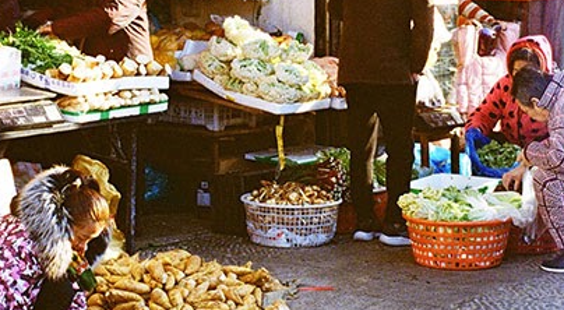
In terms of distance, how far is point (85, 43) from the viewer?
10300mm

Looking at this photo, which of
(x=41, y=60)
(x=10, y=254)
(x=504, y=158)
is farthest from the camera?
(x=504, y=158)

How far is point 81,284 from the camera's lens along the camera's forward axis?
25.2 ft

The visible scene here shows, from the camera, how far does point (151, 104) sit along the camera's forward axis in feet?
31.2

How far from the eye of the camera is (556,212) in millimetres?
9270

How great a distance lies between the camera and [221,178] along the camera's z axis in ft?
34.8

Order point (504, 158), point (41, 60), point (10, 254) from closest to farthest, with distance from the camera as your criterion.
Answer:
point (10, 254), point (41, 60), point (504, 158)

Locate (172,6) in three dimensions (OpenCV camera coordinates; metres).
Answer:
(-0.94, -1.27, 12.58)

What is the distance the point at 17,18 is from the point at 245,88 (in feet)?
7.41

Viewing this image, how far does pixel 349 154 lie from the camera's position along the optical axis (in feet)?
34.4

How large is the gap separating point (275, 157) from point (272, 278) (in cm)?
198

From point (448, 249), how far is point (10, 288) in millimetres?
3388

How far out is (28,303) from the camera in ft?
23.2

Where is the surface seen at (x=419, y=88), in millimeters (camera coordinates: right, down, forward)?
(1064, -513, 11296)

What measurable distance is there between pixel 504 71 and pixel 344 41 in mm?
3122

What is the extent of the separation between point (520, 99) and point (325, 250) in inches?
71.0

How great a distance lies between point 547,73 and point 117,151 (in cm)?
290

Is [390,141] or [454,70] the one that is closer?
[390,141]

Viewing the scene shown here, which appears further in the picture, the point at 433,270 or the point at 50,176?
the point at 433,270

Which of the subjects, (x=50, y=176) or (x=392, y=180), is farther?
(x=392, y=180)

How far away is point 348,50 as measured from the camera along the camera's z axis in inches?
398

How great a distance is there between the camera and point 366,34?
392 inches

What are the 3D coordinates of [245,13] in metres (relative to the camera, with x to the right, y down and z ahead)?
(-0.30, -1.17, 12.07)
